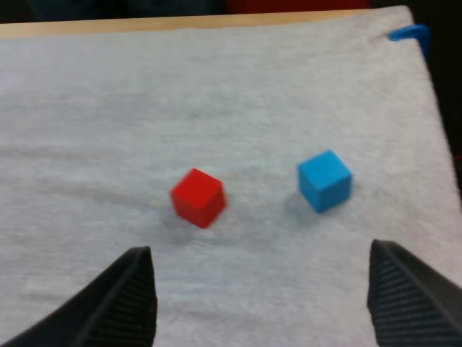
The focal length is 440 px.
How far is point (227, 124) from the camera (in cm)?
54.1
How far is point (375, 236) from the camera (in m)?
0.424
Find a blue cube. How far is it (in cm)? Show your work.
Pixel: (325, 178)
Opposite edges: (313, 157), (337, 204)
Apparent span = sqrt((337 - 313)^2 + (204 - 157)^2) = 53 px
True span ≈ 5.3 cm
Distance from the camera = focal length * true span / apparent span = 440 * 5.3 / 53 = 44.0 cm
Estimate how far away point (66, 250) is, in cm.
44.8
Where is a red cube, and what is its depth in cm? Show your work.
Pixel: (198, 196)
Opposite edges: (181, 180), (217, 216)
Apparent span = sqrt((217 - 181)^2 + (216 - 180)^2) = 51 px
True span ≈ 5.2 cm
Distance from the camera = focal length * true span / apparent span = 440 * 5.2 / 51 = 44.9 cm
